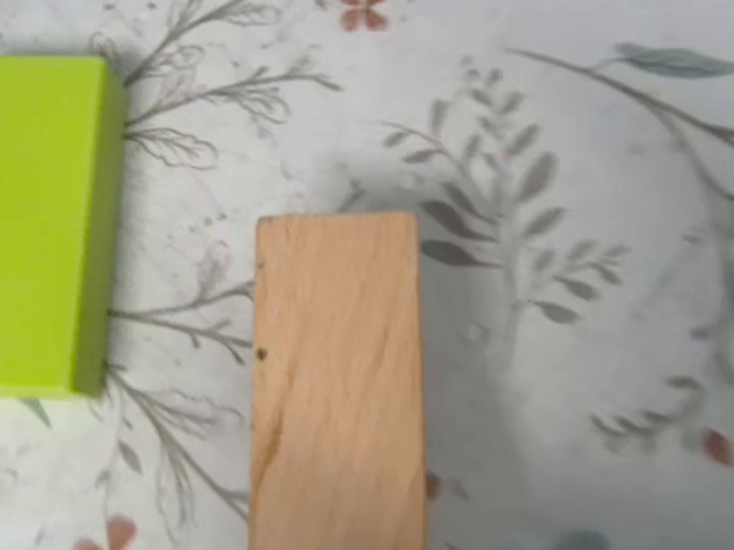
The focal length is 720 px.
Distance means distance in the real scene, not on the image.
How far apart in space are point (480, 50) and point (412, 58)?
0.014 m

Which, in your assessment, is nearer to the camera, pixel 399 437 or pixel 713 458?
pixel 399 437

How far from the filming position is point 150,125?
0.150 meters

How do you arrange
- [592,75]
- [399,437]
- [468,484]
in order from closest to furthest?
1. [399,437]
2. [468,484]
3. [592,75]

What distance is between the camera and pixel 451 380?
0.137m

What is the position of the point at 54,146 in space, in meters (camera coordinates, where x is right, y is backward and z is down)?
(-0.058, -0.134, -0.022)

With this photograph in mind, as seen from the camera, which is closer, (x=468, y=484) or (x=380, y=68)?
(x=468, y=484)

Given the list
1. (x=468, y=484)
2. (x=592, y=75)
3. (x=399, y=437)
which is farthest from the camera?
(x=592, y=75)

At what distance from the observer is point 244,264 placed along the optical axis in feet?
0.468

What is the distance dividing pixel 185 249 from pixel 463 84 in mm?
65

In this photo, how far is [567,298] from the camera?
0.141 m

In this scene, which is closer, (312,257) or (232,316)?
(312,257)

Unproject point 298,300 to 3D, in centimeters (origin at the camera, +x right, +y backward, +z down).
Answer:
(-1.0, -10.3, 0.4)

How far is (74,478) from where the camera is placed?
13.3 centimetres

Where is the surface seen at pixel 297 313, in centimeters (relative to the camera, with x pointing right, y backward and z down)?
(-1.0, -10.3, 0.5)

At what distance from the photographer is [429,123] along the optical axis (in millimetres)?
150

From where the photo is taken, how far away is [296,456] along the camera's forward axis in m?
0.097

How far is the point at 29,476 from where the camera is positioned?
0.133 m

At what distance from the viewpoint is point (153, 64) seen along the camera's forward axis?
154 millimetres

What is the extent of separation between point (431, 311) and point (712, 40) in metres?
0.081

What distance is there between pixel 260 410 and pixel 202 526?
0.043 m

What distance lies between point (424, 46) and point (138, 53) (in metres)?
0.061
